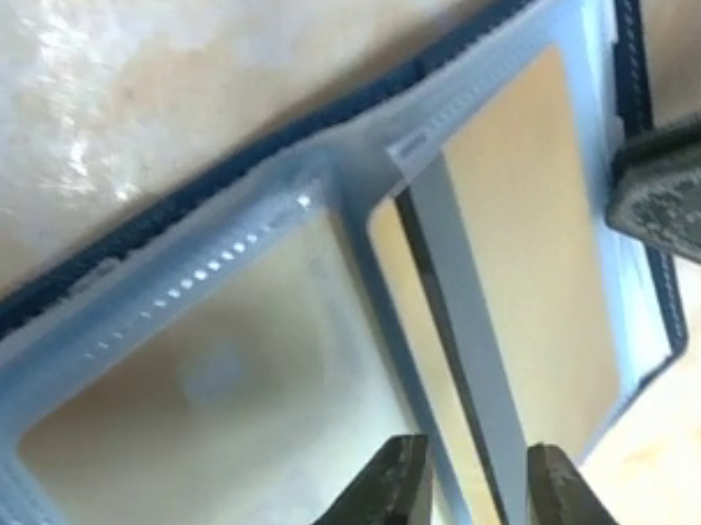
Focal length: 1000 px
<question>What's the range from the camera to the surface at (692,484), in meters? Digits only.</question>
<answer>0.275</answer>
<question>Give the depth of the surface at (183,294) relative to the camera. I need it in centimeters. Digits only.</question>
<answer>14.0</answer>
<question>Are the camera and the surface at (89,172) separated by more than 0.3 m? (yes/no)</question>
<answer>No.</answer>
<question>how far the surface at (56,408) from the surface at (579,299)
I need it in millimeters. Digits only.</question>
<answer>108</answer>
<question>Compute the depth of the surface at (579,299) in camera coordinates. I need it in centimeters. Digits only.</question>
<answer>19.9</answer>
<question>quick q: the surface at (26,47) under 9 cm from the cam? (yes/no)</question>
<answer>No.</answer>
